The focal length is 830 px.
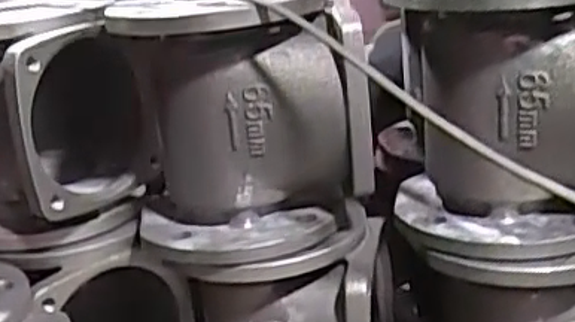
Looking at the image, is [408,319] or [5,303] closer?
[5,303]

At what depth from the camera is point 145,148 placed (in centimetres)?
79.9

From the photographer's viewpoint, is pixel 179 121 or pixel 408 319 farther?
pixel 408 319

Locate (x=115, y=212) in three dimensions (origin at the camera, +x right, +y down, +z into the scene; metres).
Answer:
(-0.153, 0.046, 0.741)

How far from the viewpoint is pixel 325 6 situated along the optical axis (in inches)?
25.13

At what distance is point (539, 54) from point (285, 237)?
235mm

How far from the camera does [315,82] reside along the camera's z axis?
631 millimetres

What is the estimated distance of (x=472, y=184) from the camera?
63.7 centimetres

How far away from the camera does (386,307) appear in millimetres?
767

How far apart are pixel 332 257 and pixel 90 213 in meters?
0.22

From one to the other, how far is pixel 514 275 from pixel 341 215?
15.7 centimetres

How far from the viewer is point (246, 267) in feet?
2.11

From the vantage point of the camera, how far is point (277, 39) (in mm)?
621

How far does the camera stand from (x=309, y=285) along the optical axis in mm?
682

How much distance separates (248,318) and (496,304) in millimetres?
200

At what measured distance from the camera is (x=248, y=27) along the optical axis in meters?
0.60

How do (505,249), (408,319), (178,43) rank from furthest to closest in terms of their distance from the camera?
1. (408,319)
2. (178,43)
3. (505,249)

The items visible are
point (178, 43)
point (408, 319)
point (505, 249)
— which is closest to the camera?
point (505, 249)

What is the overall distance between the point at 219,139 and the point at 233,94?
1.63 inches

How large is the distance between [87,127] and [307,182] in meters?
0.24

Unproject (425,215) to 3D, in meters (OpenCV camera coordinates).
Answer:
(0.109, 0.043, 0.659)

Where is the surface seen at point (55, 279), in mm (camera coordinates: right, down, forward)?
(-193, 99, 696)

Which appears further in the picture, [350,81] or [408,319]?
[408,319]
